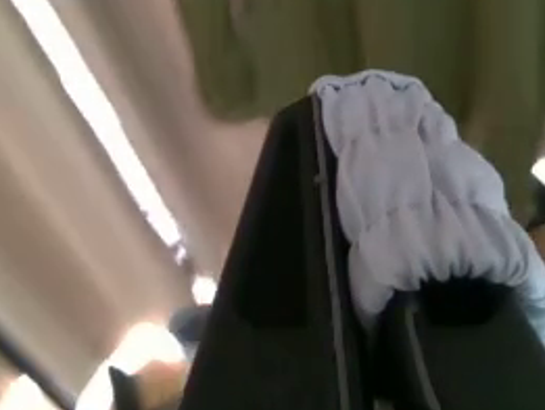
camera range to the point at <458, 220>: 9.1 cm
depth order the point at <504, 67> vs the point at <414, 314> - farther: The point at <504, 67>
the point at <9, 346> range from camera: 70.4 cm
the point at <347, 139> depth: 10.8 cm
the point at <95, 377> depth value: 110.7 cm
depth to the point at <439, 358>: 8.2 cm
